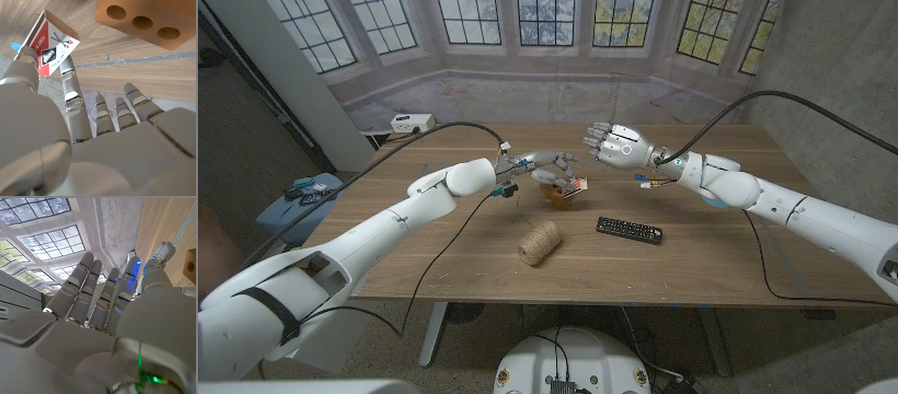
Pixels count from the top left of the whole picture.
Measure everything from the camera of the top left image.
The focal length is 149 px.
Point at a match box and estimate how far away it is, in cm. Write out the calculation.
Pixel: (47, 42)
Opposite edges: (30, 30), (64, 60)
Span in pixels = sqrt((64 - 30)^2 + (60 - 30)^2) = 45 px
True span: about 3.7 cm
Depth = focal length * true span / span in pixels = 149 * 3.7 / 45 = 12.3 cm
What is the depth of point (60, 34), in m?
0.12
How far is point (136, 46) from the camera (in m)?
0.27
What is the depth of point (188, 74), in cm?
29.4
